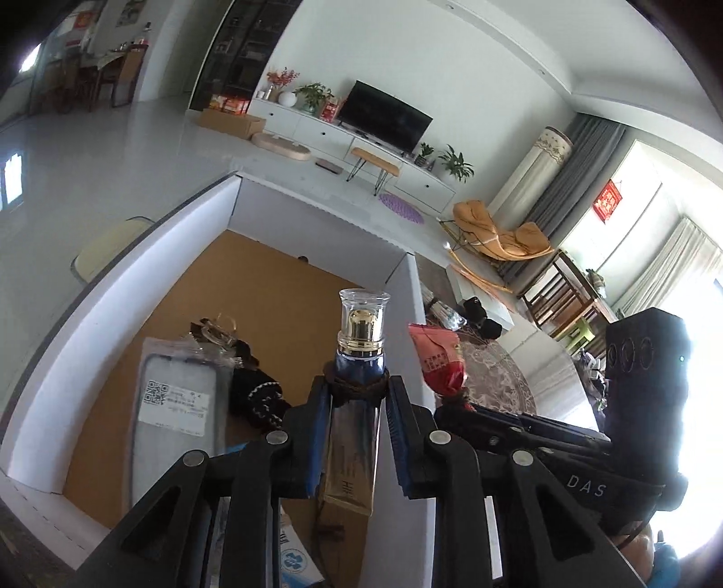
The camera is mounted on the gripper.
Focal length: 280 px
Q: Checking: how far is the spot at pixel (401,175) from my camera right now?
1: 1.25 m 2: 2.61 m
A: 2
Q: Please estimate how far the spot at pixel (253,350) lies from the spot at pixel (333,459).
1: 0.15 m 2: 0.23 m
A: 2
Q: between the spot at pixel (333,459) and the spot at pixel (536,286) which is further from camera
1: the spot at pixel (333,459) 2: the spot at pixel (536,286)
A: 2
